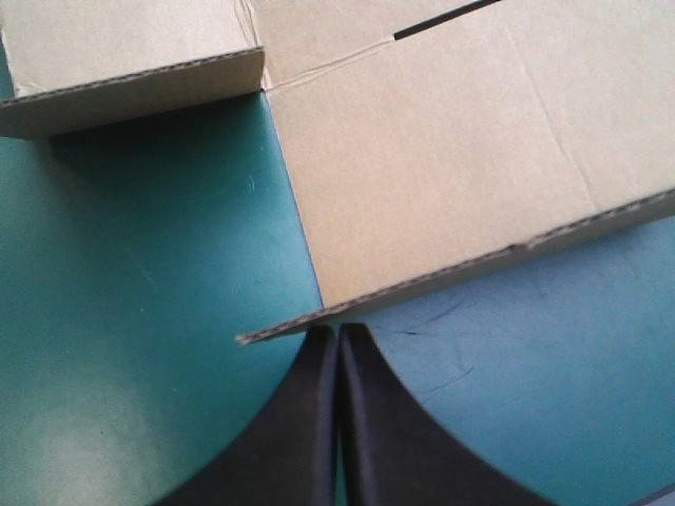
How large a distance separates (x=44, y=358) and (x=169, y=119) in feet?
0.350

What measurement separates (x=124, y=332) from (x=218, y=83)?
0.103 m

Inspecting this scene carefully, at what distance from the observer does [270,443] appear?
7.3 centimetres

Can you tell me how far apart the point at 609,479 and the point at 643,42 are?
0.599ft

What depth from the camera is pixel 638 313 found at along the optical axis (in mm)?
208

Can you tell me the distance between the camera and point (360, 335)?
0.109 metres

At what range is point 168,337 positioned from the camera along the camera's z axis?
0.668 feet

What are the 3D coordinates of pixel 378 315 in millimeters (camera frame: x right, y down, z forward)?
(18, 35, 207)

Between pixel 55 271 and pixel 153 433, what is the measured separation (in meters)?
0.075

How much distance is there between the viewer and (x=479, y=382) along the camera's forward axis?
202 mm

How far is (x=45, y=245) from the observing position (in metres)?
0.211

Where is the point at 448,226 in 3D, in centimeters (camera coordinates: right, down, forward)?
(4.7, 0.0, 21.5)

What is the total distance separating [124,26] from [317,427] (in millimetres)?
208

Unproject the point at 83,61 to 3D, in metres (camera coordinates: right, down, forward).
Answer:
(-0.105, -0.070, 0.222)

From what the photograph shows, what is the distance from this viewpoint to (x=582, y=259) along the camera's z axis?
212 millimetres

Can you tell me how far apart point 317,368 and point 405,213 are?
0.129m

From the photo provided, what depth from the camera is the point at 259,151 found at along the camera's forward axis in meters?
0.220

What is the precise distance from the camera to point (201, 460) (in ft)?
0.638
